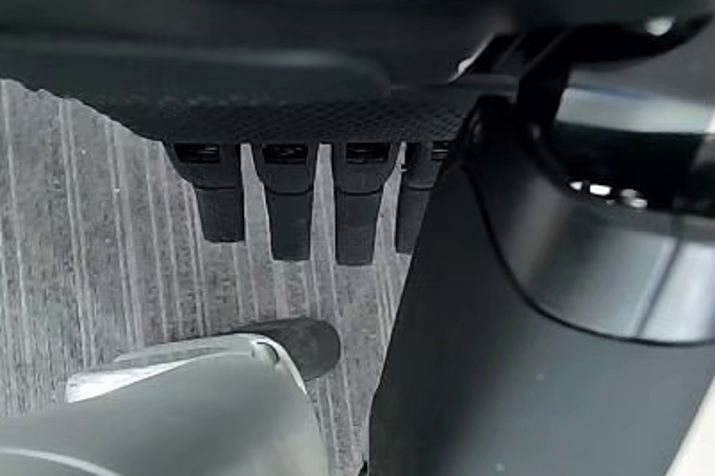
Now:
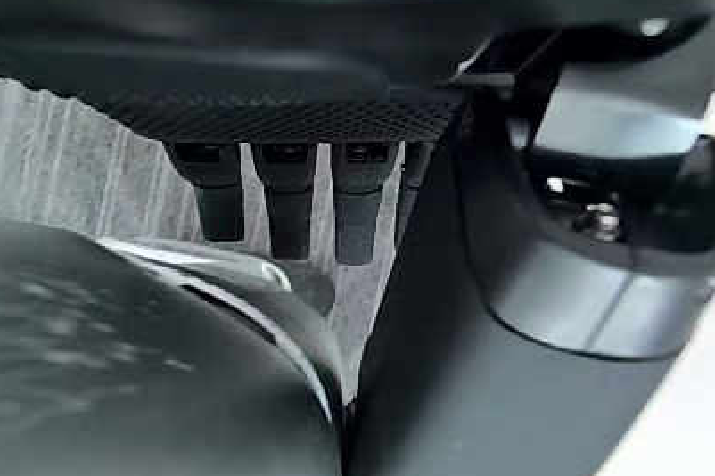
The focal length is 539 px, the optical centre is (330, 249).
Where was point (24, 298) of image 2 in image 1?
moved
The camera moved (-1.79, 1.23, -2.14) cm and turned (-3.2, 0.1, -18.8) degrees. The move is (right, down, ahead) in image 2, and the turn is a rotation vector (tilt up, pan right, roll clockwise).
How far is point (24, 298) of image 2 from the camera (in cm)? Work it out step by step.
Match in image 1: it moved, so can't triangulate
Estimated depth ≈ 6.6 cm
